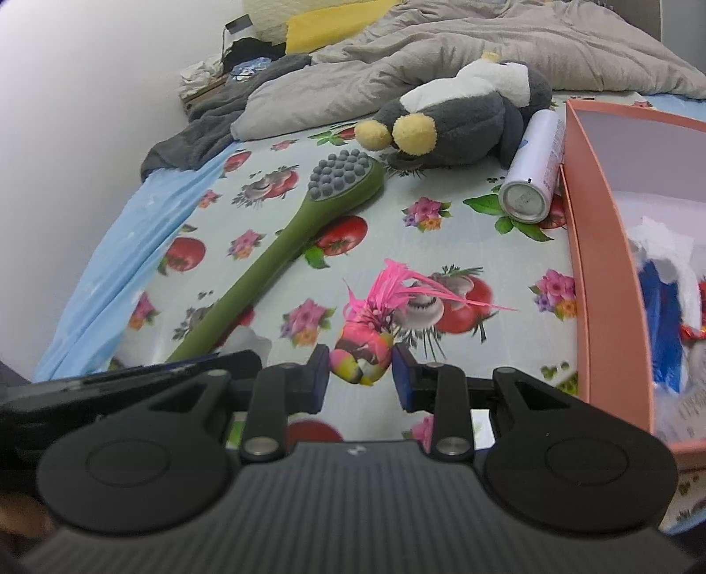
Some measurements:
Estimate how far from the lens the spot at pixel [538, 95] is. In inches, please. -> 14.7 inches
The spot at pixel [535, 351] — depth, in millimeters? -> 238 millimeters
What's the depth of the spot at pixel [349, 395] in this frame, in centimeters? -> 26.5 centimeters
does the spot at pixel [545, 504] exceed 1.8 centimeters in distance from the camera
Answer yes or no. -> Yes
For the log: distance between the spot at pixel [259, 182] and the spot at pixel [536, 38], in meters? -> 0.632 meters
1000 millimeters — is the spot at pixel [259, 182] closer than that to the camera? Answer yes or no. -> Yes
